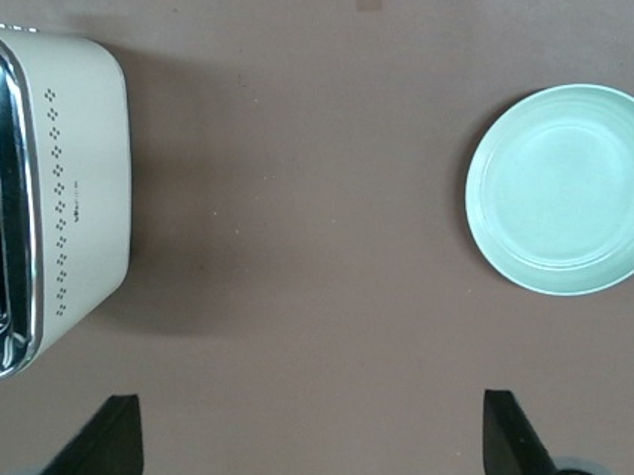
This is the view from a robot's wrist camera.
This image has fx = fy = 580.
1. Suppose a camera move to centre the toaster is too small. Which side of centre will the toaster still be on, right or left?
left
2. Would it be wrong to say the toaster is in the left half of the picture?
no
